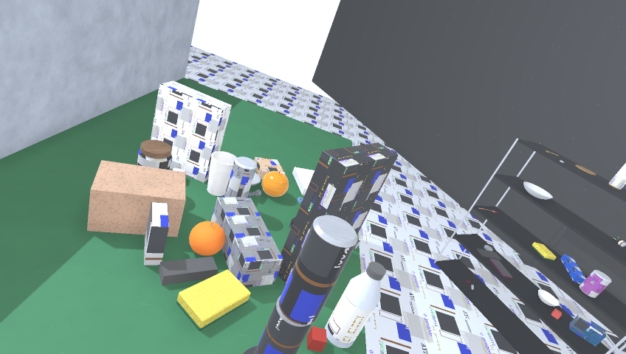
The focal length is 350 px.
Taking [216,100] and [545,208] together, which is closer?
[216,100]

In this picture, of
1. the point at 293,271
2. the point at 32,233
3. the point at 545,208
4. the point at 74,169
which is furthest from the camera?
the point at 545,208

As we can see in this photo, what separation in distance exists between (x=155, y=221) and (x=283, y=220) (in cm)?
35.7

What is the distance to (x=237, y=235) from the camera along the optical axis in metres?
0.685

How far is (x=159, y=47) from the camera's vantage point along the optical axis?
1.253 m

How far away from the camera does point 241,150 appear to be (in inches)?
45.68

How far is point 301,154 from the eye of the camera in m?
1.309

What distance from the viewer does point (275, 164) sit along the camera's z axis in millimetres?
1103

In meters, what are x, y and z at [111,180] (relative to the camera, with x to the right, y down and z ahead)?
(-0.373, 0.006, 0.653)

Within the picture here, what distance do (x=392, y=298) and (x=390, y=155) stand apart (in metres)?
1.363

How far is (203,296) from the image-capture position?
589 millimetres

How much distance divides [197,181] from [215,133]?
14.5cm

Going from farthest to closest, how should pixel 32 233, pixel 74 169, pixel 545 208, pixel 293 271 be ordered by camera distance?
pixel 545 208 > pixel 74 169 > pixel 32 233 > pixel 293 271

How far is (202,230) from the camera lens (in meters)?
0.676

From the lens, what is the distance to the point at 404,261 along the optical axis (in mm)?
2203

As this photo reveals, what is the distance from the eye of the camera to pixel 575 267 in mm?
1769

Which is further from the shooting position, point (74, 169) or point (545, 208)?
point (545, 208)

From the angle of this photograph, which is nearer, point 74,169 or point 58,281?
point 58,281

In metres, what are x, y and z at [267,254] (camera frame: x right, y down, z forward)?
(-0.086, 0.146, 0.670)

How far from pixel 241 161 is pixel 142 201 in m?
0.231

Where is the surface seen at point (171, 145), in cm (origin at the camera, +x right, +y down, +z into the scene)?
(-36.0, -8.0, 89.8)

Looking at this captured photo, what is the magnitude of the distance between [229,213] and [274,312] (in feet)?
1.078

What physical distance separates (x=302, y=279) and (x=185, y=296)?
0.277 metres
